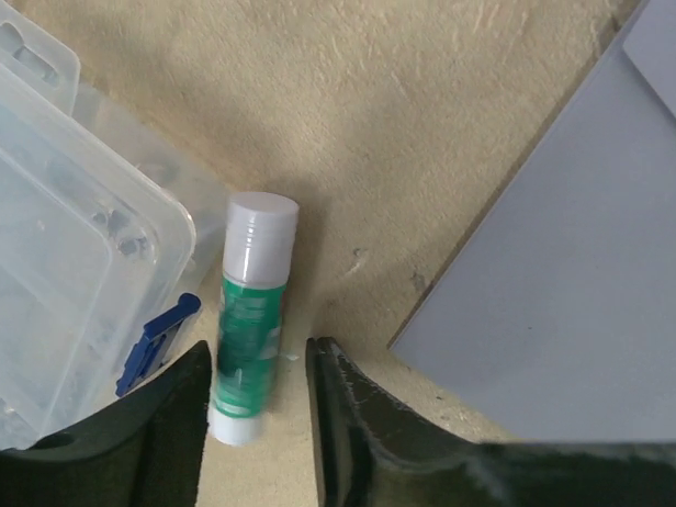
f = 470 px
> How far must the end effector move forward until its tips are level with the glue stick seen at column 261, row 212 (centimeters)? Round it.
1 cm
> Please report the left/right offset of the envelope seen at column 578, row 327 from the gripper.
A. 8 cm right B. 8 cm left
A
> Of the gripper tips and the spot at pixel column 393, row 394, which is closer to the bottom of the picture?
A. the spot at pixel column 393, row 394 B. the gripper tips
A
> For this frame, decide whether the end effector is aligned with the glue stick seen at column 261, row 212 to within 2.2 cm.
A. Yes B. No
B
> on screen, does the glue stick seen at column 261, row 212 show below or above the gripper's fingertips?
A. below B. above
B
